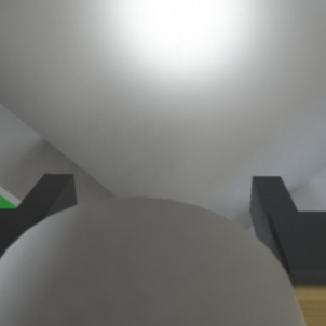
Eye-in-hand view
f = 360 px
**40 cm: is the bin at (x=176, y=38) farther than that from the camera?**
no

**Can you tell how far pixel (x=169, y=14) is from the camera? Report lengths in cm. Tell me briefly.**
23.1 cm or so.

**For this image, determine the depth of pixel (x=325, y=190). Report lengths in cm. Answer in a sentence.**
The depth is 25.9 cm.

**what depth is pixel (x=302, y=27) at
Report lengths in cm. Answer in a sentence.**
It's about 22.9 cm away.

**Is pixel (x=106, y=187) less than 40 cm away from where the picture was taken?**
yes

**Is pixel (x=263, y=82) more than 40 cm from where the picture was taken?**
no

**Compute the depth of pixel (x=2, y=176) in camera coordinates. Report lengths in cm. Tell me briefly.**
About 21.7 cm from the camera.

